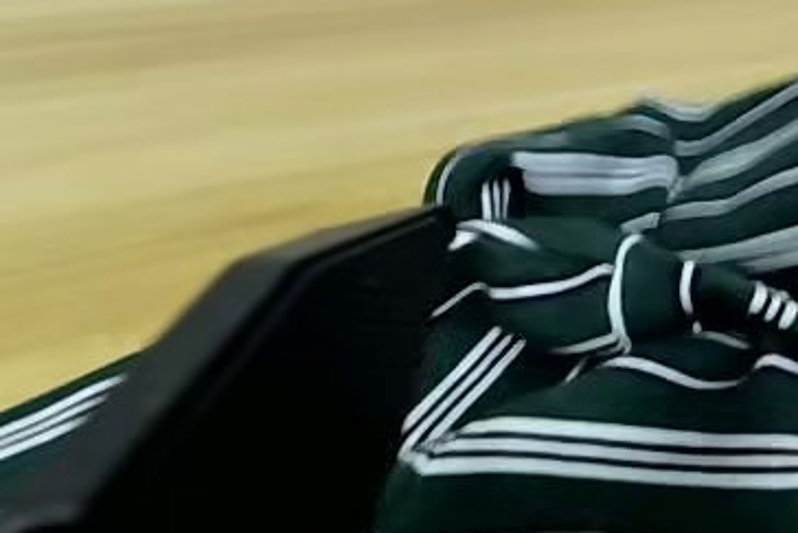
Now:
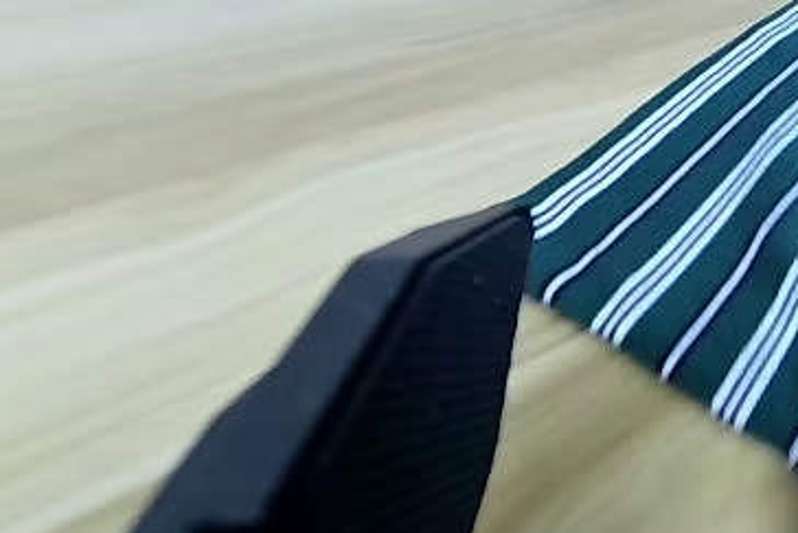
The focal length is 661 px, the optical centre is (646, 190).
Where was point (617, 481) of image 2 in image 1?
out of view
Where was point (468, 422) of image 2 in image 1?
on the gripper
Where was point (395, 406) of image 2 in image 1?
on the gripper
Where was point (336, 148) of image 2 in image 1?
out of view
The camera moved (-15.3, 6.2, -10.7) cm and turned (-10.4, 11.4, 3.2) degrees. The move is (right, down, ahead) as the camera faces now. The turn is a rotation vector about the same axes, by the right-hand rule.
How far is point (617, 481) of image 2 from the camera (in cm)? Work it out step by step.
Same point in image 1: out of view, so can't triangulate
Depth by eye ≈ 15.3 cm
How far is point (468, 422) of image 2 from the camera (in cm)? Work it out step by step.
Same point in image 1: it moves with the camera, so can't triangulate
Depth by eye ≈ 7.8 cm
